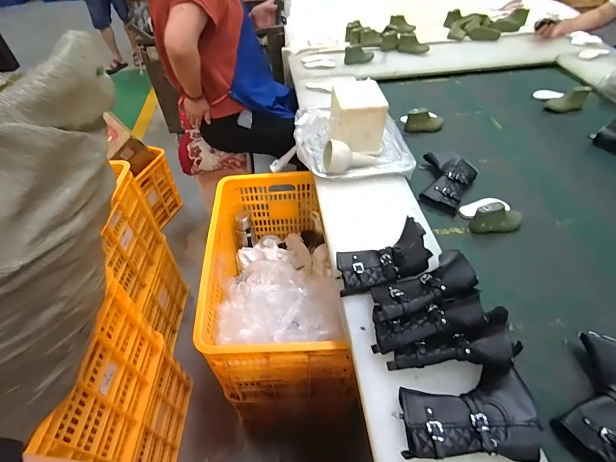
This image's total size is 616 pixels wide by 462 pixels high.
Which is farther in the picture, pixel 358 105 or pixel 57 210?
pixel 358 105

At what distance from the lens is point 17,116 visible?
37.2 centimetres

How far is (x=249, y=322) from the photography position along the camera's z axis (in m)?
0.849

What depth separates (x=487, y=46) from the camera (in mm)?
1560

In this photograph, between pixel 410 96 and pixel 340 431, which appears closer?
pixel 340 431

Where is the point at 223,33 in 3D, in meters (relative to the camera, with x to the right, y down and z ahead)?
(-0.272, -0.627, 1.042)

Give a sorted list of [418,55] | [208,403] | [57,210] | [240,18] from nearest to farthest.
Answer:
[57,210]
[240,18]
[208,403]
[418,55]

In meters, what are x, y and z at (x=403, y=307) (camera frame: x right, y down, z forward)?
(0.163, 0.133, 0.602)

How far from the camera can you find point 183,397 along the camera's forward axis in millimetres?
1240

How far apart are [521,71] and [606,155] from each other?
1.788 feet

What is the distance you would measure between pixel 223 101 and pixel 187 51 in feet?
0.816

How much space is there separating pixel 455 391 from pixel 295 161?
765mm

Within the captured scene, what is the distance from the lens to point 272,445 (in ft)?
3.928

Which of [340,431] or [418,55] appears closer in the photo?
[340,431]

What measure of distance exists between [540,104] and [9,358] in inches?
64.86

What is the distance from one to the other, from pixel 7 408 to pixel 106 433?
0.351 meters

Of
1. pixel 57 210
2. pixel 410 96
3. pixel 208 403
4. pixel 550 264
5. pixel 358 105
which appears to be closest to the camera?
pixel 57 210

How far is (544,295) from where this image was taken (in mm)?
754

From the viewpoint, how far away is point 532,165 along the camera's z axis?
3.558ft

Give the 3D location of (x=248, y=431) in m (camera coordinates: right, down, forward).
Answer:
(-0.221, 0.731, 1.224)

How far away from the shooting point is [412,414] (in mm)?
534

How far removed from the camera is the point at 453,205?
0.904 metres

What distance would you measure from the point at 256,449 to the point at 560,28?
213.1 cm
